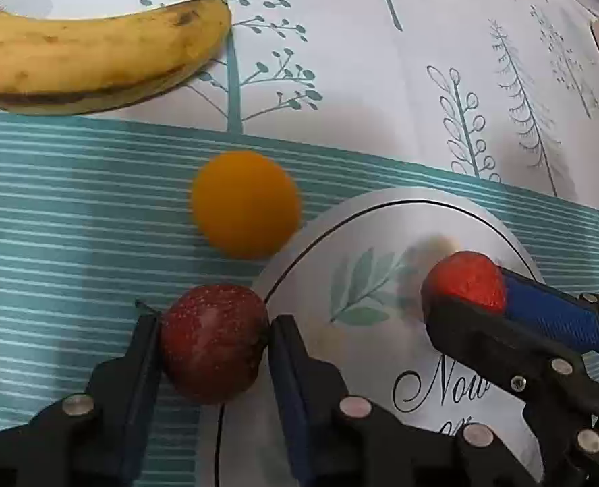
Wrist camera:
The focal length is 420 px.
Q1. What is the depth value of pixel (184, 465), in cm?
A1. 11.8

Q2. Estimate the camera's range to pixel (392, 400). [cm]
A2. 15.2

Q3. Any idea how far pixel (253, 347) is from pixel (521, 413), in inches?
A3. 6.3

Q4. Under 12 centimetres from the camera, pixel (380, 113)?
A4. Nope

